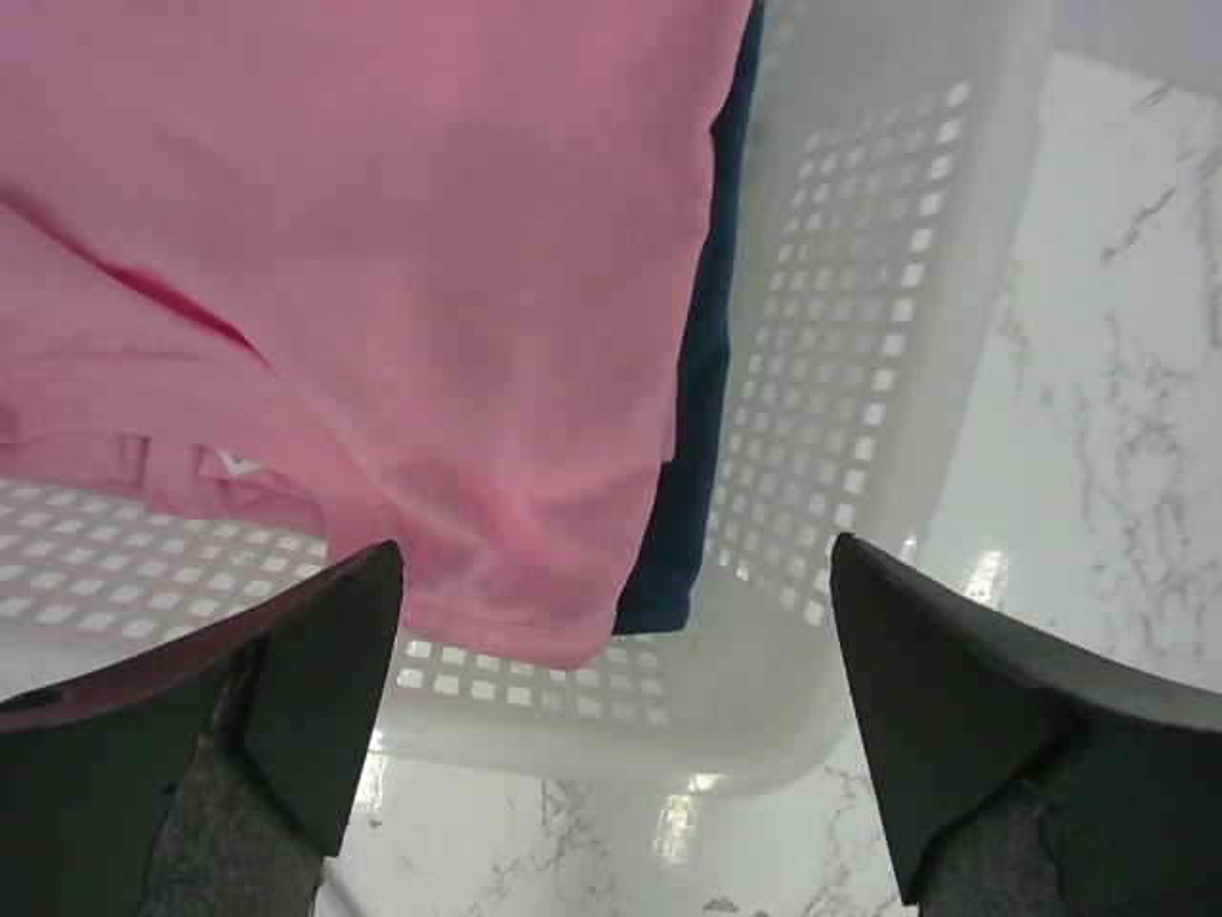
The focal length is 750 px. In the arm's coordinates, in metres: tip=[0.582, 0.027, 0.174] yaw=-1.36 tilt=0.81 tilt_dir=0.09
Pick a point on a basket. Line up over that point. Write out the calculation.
Basket: at (862, 346)
Where the gripper would land: (580, 498)
Gap right in the picture: about 0.085 m
Gap up in the picture: about 0.046 m
Picture right, in the arm's axes = (cos(yaw), sin(yaw)) = (cos(-1.36), sin(-1.36)) = (0.209, -0.978)
Picture up, in the arm's axes = (-sin(yaw), cos(yaw)) = (0.978, 0.209)
Move = gap right * picture right + gap up * picture up = 0.085 * (0.209, -0.978) + 0.046 * (0.978, 0.209) = (0.063, -0.074) m
Target = tip + move = (0.582, 0.027) + (0.063, -0.074) = (0.645, -0.047) m
Distance to move = sqrt(0.063^2 + (-0.074)^2) = 0.097 m
Lined up before the move (within 0.02 m)? 0.097 >= 0.02, so no
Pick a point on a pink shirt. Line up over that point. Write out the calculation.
Pink shirt: at (384, 285)
Where the gripper would land: (580, 498)
Gap right in the picture: about -0.060 m
Gap up in the picture: about 0.066 m
Picture right, in the arm's axes = (cos(yaw), sin(yaw)) = (cos(-1.36), sin(-1.36)) = (0.209, -0.978)
Picture up, in the arm's axes = (-sin(yaw), cos(yaw)) = (0.978, 0.209)
Move = gap right * picture right + gap up * picture up = -0.060 * (0.209, -0.978) + 0.066 * (0.978, 0.209) = (0.052, 0.072) m
Target = tip + move = (0.582, 0.027) + (0.052, 0.072) = (0.634, 0.099) m
Distance to move = sqrt(0.052^2 + 0.072^2) = 0.089 m
Lined up before the move (within 0.02 m)? 0.089 >= 0.02, so no
